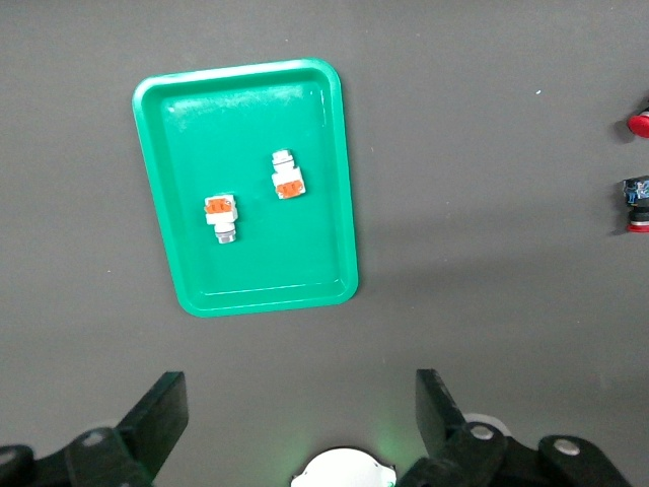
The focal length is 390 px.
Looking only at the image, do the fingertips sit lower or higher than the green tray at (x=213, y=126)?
Lower.
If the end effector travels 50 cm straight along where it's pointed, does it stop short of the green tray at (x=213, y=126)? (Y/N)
N.
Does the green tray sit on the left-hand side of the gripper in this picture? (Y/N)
Y.
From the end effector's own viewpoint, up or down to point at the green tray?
up
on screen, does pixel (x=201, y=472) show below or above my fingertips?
Below.
